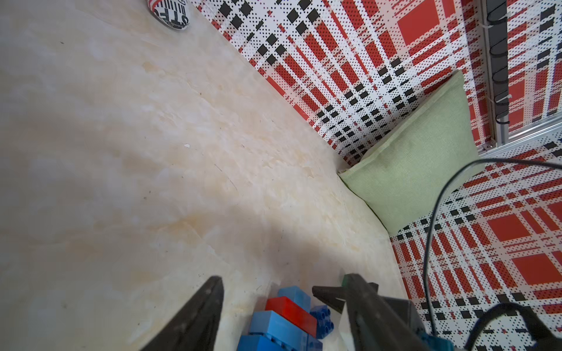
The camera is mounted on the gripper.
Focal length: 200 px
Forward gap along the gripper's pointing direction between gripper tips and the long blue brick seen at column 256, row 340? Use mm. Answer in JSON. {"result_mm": 42}
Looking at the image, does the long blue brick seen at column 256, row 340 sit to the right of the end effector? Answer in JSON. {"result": false}
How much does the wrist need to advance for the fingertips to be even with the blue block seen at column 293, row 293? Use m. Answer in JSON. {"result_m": 0.098}
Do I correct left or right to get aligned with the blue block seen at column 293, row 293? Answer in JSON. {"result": "right"}
